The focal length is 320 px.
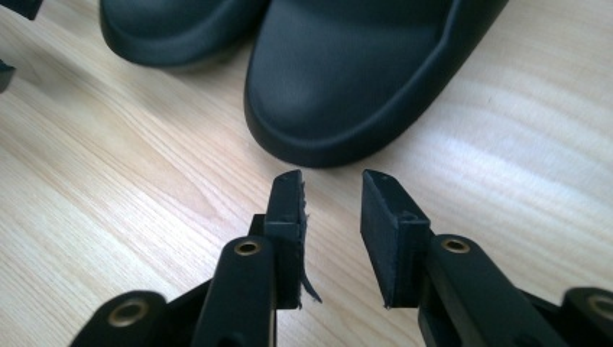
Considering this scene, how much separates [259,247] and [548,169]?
13.8cm

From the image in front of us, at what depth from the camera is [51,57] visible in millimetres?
192

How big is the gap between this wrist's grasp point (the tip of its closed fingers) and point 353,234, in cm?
4.1

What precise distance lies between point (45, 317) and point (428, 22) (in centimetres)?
23.1

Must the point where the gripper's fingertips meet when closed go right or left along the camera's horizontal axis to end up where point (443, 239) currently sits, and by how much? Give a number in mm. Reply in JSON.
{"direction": "right", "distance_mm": 22}

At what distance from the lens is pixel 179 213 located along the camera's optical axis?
15.8 cm

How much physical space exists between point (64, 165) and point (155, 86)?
0.067 m

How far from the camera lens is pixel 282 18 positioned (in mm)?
152

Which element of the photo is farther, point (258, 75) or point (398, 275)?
point (258, 75)

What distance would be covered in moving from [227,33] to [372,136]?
0.085 m

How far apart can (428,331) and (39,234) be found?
0.641 feet

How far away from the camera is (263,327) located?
0.049m

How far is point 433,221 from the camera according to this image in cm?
14.1

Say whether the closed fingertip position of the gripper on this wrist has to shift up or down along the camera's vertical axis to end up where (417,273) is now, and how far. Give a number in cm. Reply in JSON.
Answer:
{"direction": "down", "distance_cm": 1.7}

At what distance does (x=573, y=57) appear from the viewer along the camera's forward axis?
14.8 centimetres

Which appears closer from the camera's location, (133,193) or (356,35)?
(356,35)

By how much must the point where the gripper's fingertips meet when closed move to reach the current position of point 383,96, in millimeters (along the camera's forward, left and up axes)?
(22, -25, 40)

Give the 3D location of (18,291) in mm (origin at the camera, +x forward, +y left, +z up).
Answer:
(161, 148, -61)

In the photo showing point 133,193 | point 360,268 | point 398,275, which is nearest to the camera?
point 398,275

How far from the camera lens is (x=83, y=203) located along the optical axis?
6.57 inches

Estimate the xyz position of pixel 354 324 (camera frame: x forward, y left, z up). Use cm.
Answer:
(13.6, -2.1, -6.6)

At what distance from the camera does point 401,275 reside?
0.074 metres

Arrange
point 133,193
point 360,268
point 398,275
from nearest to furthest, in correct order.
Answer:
point 398,275
point 360,268
point 133,193

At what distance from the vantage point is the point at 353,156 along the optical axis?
0.139 meters

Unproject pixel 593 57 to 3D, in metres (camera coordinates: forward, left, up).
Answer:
(0.147, -0.135, 0.054)

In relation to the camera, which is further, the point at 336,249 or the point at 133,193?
the point at 133,193

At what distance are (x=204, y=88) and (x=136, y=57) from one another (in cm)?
3.6
